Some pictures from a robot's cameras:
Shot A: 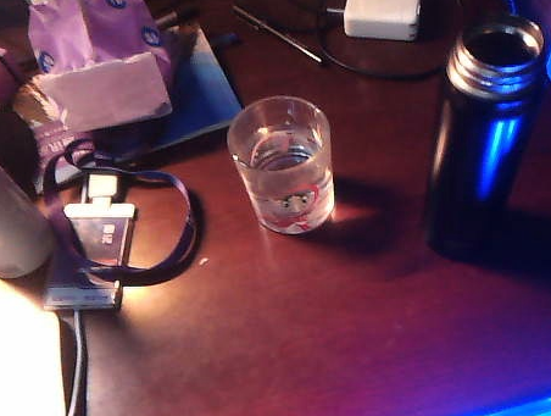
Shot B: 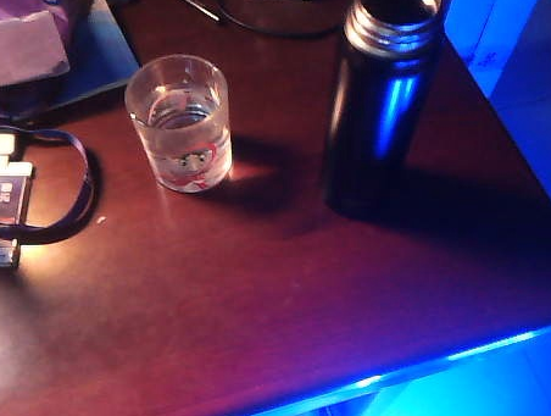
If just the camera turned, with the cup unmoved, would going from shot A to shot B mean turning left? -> no
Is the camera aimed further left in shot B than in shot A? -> no
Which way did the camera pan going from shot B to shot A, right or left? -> left
